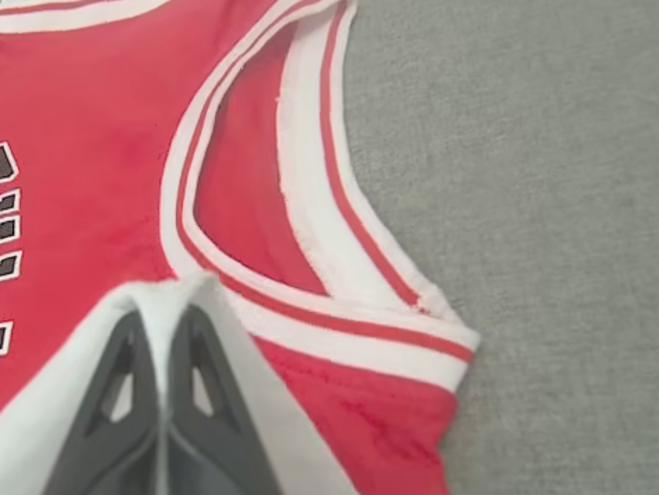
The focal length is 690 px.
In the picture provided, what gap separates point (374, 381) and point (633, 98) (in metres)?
0.11

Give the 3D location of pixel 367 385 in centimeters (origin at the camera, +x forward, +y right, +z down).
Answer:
(17.2, 0.8, 3.2)

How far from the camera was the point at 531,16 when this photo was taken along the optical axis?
0.794 feet

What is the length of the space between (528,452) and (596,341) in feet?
0.10

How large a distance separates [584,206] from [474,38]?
76 mm

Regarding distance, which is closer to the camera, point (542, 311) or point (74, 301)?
point (542, 311)

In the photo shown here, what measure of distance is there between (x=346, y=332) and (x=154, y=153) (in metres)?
0.11

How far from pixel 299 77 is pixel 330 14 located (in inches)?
1.42

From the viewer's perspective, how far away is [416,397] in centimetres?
16.9

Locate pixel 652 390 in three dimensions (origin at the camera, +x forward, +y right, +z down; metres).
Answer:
(0.167, 0.066, 0.030)

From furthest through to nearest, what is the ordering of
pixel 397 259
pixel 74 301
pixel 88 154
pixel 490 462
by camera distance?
pixel 88 154, pixel 74 301, pixel 397 259, pixel 490 462

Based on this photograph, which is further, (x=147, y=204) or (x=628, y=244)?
(x=147, y=204)

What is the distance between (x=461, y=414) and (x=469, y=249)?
1.73 inches

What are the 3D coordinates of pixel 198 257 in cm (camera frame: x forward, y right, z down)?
(20.7, -3.9, 0.4)

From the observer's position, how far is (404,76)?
240mm

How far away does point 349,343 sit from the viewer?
0.18m

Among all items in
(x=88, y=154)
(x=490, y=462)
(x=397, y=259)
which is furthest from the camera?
(x=88, y=154)

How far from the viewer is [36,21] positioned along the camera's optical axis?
309 millimetres

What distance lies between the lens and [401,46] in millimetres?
250

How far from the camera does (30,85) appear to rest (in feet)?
0.96

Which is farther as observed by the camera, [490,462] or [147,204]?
[147,204]

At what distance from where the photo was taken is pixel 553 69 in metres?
0.23

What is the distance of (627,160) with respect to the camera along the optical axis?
0.20m
